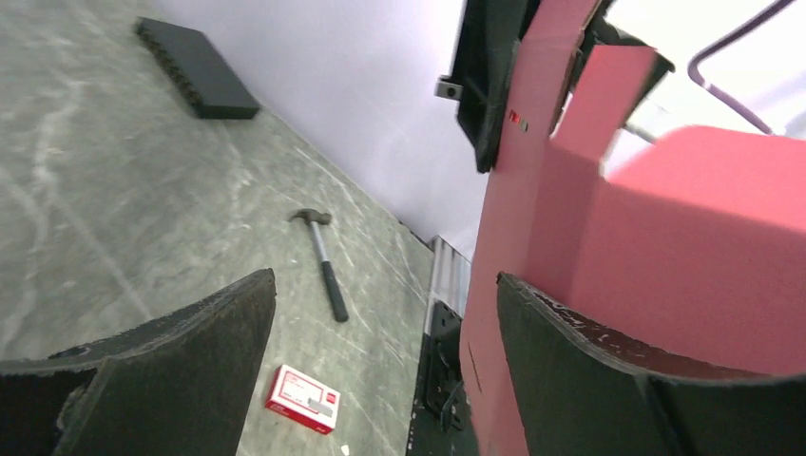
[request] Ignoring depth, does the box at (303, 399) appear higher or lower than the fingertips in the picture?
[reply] The box at (303, 399) is lower in the picture.
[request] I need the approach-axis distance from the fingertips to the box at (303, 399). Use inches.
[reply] Approximately 1.4 in.
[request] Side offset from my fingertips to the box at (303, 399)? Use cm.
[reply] Around 8.4 cm to the left.
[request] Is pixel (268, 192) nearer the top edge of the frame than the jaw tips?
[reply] Yes.
